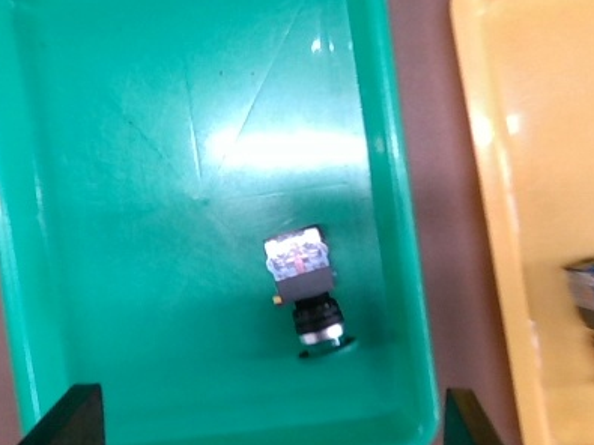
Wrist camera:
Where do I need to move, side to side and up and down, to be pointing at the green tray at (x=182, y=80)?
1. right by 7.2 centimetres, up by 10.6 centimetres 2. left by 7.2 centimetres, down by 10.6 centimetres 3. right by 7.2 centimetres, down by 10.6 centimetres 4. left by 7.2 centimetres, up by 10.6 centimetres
4
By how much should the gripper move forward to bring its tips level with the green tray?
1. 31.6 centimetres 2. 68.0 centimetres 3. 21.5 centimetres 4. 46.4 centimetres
3
